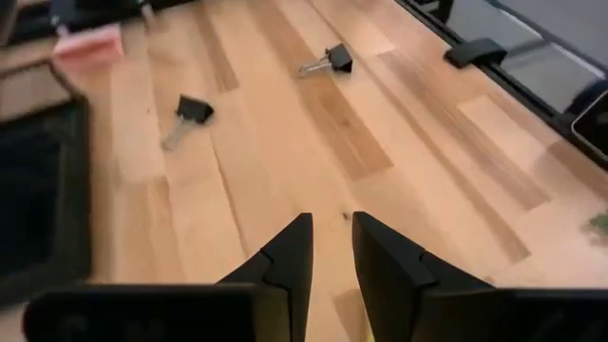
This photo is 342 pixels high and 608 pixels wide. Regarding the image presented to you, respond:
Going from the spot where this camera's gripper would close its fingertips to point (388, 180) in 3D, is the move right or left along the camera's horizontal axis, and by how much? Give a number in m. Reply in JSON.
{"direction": "right", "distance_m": 0.055}

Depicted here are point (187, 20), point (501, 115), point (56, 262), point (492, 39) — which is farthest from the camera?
point (187, 20)

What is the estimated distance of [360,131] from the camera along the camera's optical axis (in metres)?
0.276

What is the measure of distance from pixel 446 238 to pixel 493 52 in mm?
227

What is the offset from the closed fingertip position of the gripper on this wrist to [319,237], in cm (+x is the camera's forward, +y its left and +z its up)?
(11.0, 0.0, -2.6)

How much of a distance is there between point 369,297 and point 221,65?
0.326 meters

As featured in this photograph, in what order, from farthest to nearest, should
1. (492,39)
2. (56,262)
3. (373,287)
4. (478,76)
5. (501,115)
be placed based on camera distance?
(492,39)
(478,76)
(501,115)
(56,262)
(373,287)

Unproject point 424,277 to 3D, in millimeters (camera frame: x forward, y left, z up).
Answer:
(61, -24, -21)

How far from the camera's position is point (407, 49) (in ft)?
1.124

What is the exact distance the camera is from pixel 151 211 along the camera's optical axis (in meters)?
0.242

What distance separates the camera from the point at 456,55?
1.057 feet

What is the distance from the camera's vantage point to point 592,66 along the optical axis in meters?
0.297

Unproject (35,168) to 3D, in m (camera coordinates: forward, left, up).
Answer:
(0.265, 0.236, 0.005)

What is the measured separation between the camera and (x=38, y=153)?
278mm

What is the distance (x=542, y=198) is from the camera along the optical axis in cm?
22.6

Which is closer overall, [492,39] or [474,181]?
[474,181]

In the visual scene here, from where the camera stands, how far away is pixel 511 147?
0.255 m

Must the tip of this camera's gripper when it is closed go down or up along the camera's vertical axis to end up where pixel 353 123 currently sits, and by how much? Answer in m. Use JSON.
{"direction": "up", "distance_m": 0.065}

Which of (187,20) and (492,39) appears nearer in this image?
(492,39)

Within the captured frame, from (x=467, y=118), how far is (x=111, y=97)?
36.0 cm

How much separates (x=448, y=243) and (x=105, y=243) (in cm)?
24.9

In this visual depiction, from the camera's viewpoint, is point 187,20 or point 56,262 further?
point 187,20

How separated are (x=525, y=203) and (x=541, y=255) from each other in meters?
0.039

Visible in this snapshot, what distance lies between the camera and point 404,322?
0.064m

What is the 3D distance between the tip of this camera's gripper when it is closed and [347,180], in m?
0.140

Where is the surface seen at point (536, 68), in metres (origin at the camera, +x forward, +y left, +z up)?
(0.304, -0.230, 0.105)

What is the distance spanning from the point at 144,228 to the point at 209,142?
92mm
